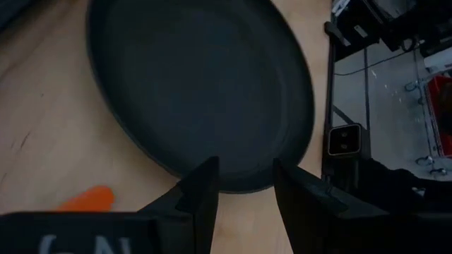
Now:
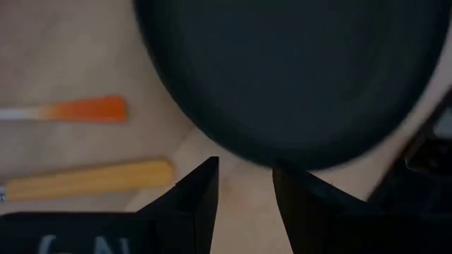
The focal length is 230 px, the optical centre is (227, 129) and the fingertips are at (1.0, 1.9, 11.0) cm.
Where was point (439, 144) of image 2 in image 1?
[340, 132]
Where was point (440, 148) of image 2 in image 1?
[342, 134]
